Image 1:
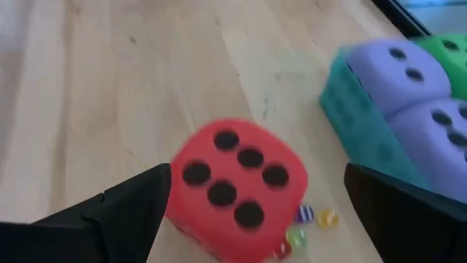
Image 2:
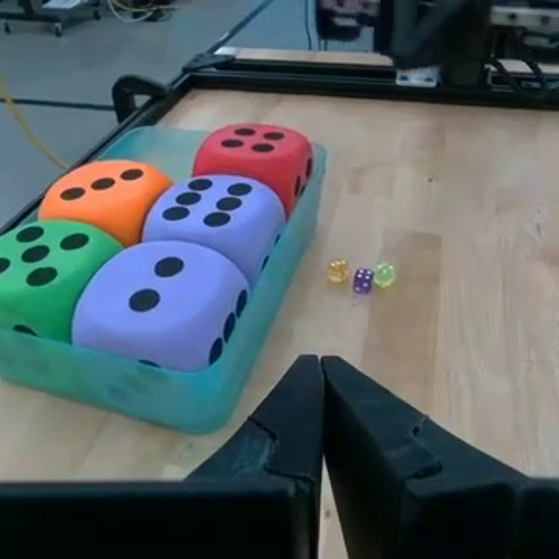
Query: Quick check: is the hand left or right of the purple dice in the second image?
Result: right
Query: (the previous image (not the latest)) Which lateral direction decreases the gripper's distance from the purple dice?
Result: right
